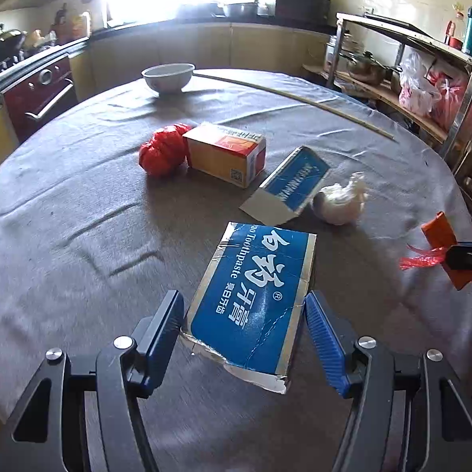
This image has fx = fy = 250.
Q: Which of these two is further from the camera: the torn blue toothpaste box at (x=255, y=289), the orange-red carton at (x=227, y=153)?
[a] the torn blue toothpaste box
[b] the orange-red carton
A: b
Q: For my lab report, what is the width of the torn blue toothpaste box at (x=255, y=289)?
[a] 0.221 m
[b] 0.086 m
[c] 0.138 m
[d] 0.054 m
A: d
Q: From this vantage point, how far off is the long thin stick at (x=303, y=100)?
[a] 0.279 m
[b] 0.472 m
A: b
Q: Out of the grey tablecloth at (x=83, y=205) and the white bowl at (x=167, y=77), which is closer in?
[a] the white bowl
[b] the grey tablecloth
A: b
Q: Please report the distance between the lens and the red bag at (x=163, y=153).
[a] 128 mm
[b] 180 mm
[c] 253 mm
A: c
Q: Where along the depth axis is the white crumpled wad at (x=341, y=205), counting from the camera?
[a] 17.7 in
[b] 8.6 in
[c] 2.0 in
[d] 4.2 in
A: b
